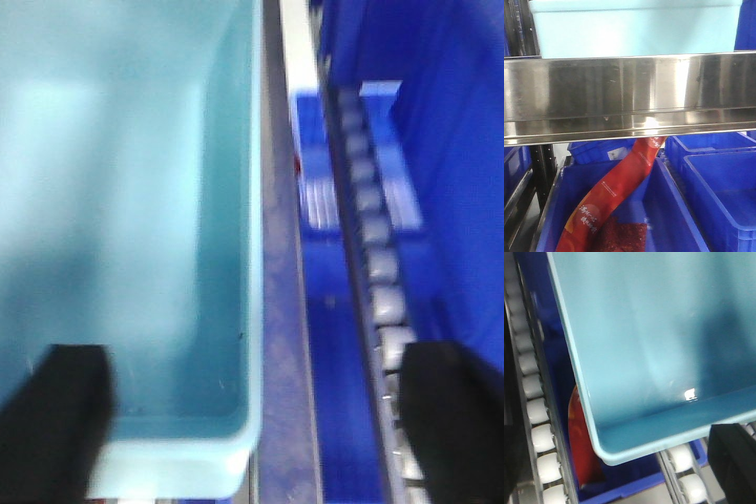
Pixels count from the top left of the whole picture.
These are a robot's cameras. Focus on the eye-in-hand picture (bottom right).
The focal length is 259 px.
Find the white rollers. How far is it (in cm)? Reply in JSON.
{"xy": [540, 436], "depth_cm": 30.9}
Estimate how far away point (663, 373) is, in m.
0.31
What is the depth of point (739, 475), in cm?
8.1
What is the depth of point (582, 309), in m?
0.32
